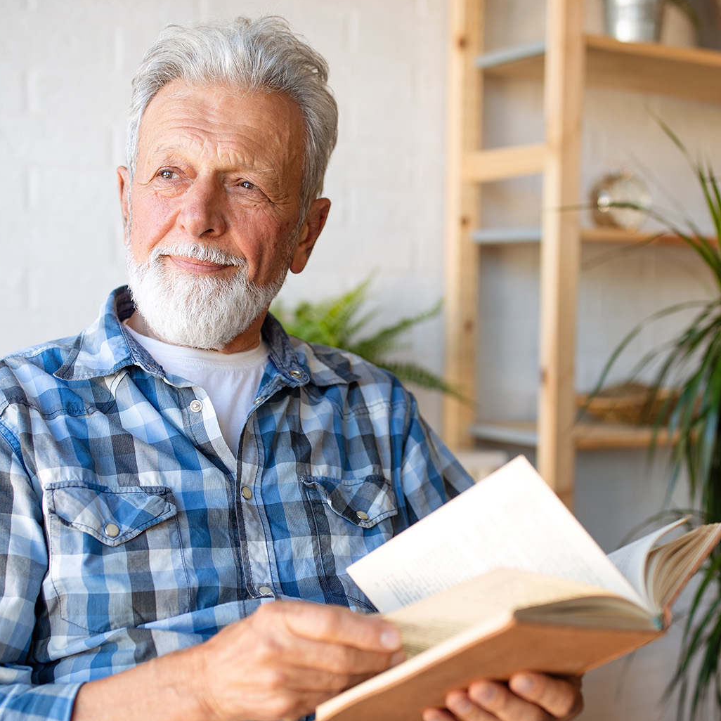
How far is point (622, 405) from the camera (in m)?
2.398
